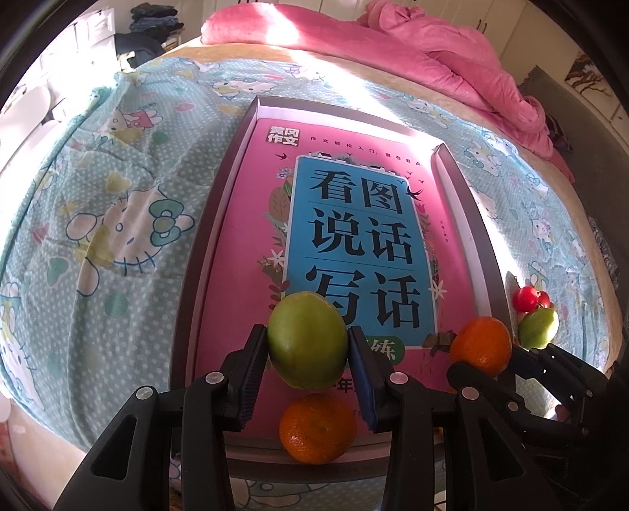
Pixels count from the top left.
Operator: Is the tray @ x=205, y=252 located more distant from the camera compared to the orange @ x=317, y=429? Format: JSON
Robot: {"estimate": true}
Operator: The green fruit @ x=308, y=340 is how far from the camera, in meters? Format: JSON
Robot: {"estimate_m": 0.101}
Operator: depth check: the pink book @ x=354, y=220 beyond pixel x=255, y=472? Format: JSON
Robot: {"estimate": true}
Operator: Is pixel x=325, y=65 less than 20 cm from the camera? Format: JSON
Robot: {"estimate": false}
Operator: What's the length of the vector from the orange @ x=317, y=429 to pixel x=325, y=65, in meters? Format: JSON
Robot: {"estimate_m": 0.576}
